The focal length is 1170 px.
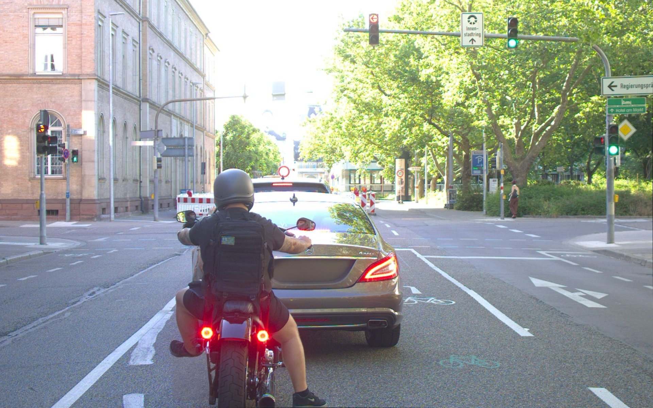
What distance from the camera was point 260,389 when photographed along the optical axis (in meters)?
6.93

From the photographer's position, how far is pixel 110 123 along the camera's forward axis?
50.5m

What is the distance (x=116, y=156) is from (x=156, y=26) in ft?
39.3

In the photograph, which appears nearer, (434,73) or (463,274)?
(463,274)

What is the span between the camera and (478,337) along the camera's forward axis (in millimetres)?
11688

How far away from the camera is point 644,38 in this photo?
49.4 m

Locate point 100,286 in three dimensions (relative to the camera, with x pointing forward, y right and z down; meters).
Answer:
(18.05, -3.46, 1.33)

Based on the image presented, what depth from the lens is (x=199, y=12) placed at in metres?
79.2

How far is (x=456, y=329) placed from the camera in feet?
40.3

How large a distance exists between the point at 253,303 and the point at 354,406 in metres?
1.48

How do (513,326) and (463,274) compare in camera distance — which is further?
(463,274)

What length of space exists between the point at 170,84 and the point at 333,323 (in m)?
58.2

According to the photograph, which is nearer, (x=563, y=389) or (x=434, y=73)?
(x=563, y=389)

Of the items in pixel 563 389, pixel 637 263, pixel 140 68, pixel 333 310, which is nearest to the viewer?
pixel 563 389

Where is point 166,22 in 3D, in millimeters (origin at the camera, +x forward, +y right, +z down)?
(64575, -8735, -9745)

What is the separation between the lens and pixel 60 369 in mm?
9802

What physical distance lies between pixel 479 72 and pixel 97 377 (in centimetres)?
4726

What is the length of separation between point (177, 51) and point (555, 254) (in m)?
45.4

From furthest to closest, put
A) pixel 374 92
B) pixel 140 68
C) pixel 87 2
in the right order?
pixel 374 92 → pixel 140 68 → pixel 87 2

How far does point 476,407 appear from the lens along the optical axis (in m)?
8.06

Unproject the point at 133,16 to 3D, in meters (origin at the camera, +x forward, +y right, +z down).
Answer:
(55.35, -9.05, -8.66)

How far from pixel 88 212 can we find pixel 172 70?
66.9 feet

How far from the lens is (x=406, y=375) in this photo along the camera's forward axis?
9368mm
